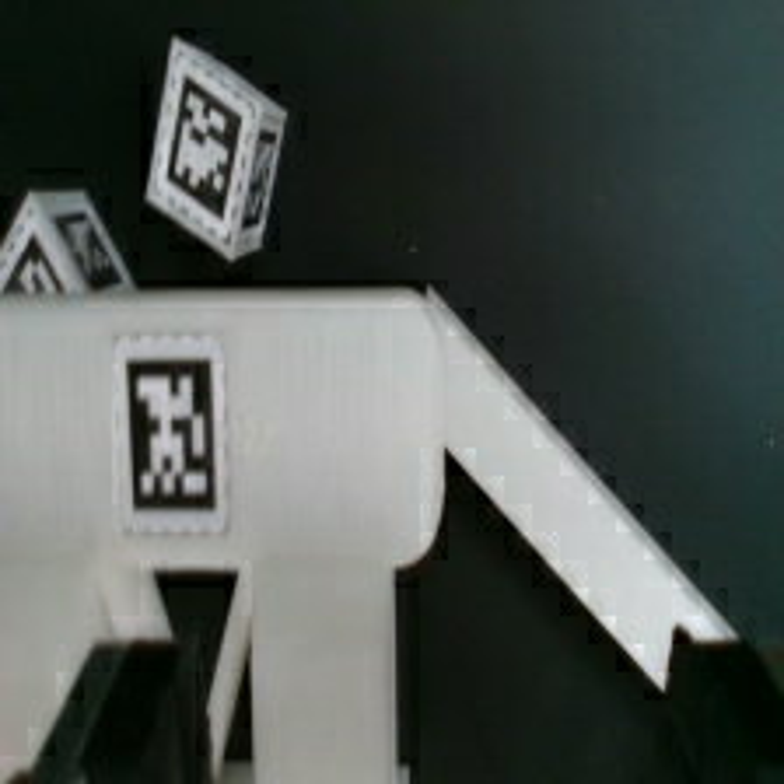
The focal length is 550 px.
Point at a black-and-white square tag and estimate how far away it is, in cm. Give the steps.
Location: (169, 393)
Opposite edges: (120, 434), (222, 434)
Apparent size = 222 - 120 = 102 px
True size ≈ 2.3 cm
Depth = focal length * true size / apparent size = 550 * 2.3 / 102 = 12.4 cm
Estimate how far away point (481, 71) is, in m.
0.198
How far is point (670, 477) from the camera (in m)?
0.210
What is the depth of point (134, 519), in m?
0.125
